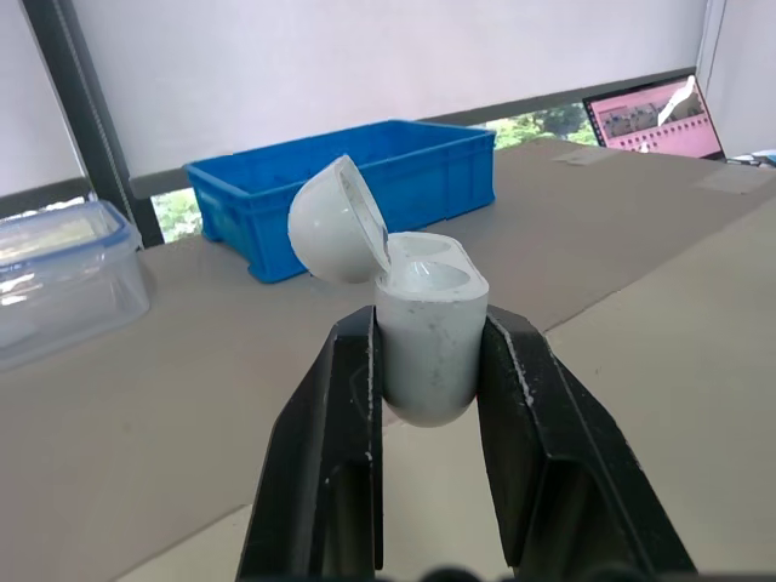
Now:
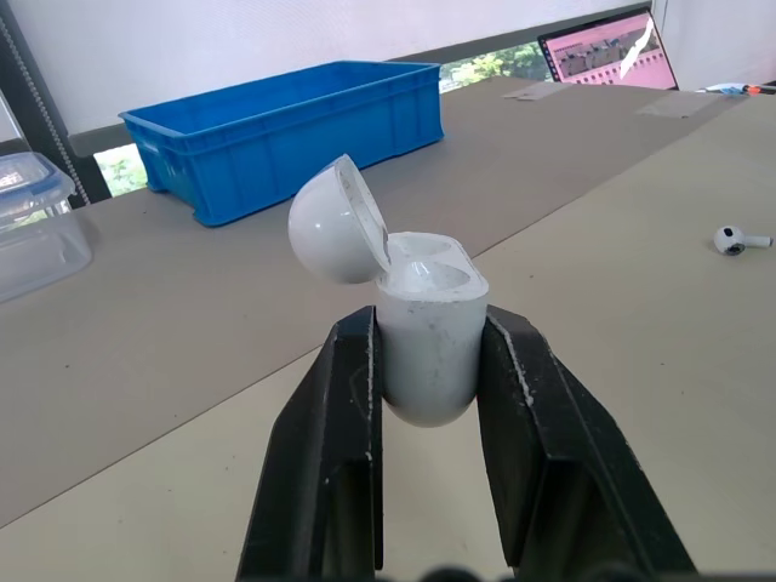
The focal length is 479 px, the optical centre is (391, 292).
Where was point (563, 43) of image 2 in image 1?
[608, 105]
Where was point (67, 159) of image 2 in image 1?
[125, 200]
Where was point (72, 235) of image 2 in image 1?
[132, 284]
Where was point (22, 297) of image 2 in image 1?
[81, 345]
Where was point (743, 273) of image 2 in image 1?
out of view
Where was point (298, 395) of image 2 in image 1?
on the gripper
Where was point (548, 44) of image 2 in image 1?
[593, 106]
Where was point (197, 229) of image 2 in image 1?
[251, 284]
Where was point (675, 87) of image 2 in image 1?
[721, 152]
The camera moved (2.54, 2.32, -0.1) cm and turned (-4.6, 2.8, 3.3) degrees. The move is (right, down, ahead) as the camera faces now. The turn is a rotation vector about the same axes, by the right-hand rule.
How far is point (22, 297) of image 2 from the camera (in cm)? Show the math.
Match in image 1: (81, 345)
Lens distortion: too large to triangulate
Depth by eye ~ 36.8 cm
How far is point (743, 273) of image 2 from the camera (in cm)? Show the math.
Match in image 1: out of view, so can't triangulate
Depth by eye ~ 26.6 cm
